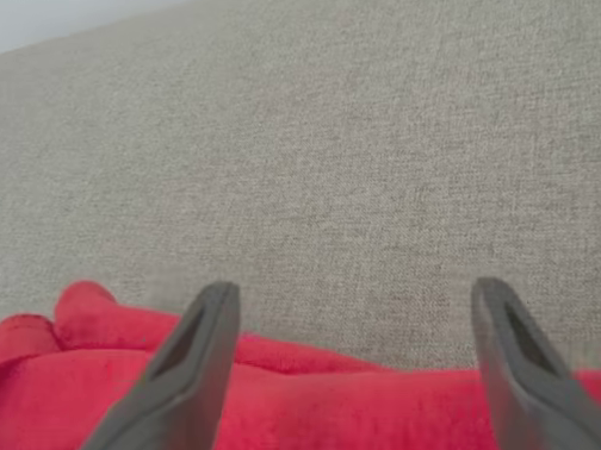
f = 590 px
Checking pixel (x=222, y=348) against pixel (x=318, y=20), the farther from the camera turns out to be pixel (x=318, y=20).
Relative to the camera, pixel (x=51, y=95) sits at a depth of 0.38 metres.
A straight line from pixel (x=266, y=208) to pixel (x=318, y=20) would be 0.11 metres long.
